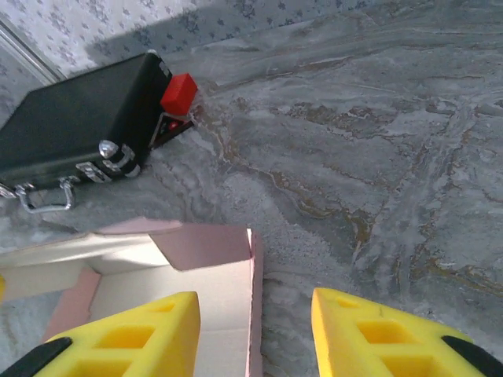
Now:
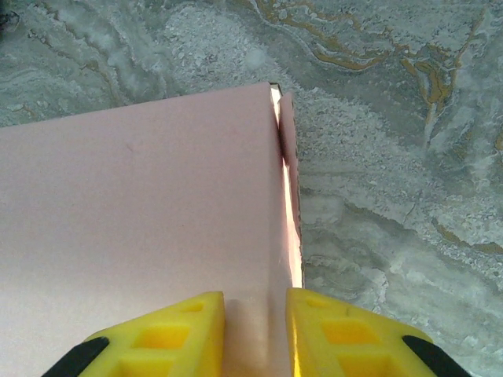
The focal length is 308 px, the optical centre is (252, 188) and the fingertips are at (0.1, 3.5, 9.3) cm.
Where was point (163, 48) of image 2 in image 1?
[220, 192]
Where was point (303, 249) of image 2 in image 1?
[269, 319]
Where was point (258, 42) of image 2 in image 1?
[270, 196]
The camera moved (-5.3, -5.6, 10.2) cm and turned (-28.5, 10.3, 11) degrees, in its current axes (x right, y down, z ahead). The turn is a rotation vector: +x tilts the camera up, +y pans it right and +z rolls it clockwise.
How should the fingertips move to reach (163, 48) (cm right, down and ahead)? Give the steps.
Match in image 1: (220, 192)
Lens distortion: small
Corrected for the turn = (220, 192) rotated by (28.5, -10.3, -11) degrees = (139, 37)
Shift in x = 139 - 163 = -24 px
Pixels from centre = 139 - 252 = -113 px
Depth = (focal length · move right - pixels from centre · move ahead) / shift = (308 · (-5.3) - (-113) · 10.2) / (-24) = (-1632.4 - (-1152.6)) / (-24) = -479.8 / (-24) = 20.0 cm
Right of the camera = (x - centre x) · depth / focal length = (163 - 252) · 20.0 / 308 = -5.8 cm
Down from the camera = (y - centre y) · depth / focal length = (48 - 188) · 20.0 / 308 = -9.1 cm
From the fingertips = (right, down, depth) - fingertips = (-5.8, -9.1, 20.0) - (0.1, 3.5, 9.3) = (-5.9, -12.6, 10.7) cm
Would the fingertips close on that exact spot? no
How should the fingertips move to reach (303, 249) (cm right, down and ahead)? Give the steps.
Match in image 1: (269, 319)
Lens distortion: small
Corrected for the turn = (269, 319) rotated by (28.5, -10.3, -11) degrees = (222, 159)
Shift in y = 159 - 249 = -90 px
Pixels from centre = 159 - 188 = -29 px
Depth = (focal length · move down - pixels from centre · move ahead) / shift = (308 · (-5.6) - (-29) · 10.2) / (-90) = (-1724.8 - (-295.8)) / (-90) = -1429 / (-90) = 15.9 cm
Right of the camera = (x - centre x) · depth / focal length = (303 - 252) · 15.9 / 308 = 2.6 cm
Down from the camera = (y - centre y) · depth / focal length = (249 - 188) · 15.9 / 308 = 3.1 cm
From the fingertips = (right, down, depth) - fingertips = (2.6, 3.1, 15.9) - (0.1, 3.5, 9.3) = (2.5, -0.4, 6.6) cm
Would the fingertips close on that exact spot? no
